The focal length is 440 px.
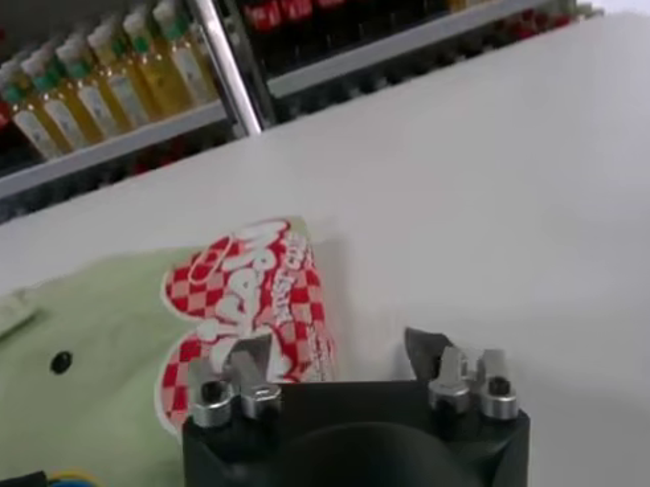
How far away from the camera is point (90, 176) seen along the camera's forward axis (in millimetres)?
1238

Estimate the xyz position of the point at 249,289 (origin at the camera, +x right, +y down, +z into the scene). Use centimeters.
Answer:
(-4.7, 2.8, 27.2)

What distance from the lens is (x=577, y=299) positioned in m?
0.228

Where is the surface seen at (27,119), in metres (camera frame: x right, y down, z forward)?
(-0.631, -0.262, 0.935)

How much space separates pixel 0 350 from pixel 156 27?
2.659 ft

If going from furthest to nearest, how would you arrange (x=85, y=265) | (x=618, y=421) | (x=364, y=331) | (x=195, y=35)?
(x=195, y=35), (x=85, y=265), (x=364, y=331), (x=618, y=421)

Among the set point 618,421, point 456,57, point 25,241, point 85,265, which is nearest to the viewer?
point 618,421

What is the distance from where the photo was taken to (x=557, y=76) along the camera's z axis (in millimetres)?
428

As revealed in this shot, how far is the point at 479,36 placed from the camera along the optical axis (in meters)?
1.151

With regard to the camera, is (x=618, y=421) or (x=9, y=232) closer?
(x=618, y=421)

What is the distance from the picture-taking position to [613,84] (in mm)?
386

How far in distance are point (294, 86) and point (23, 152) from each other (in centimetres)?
62.3

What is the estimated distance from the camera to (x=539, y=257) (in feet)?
0.846

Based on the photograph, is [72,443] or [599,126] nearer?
[72,443]

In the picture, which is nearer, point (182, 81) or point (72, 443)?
point (72, 443)

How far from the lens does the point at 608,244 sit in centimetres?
25.1

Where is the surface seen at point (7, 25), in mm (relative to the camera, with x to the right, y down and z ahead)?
(-797, -545, 1111)

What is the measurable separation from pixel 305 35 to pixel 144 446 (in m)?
0.890

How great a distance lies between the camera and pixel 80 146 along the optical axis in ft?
3.206

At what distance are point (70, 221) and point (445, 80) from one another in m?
0.446

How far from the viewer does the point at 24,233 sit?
0.502m

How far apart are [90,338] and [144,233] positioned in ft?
0.467

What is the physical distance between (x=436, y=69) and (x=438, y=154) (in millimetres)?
861
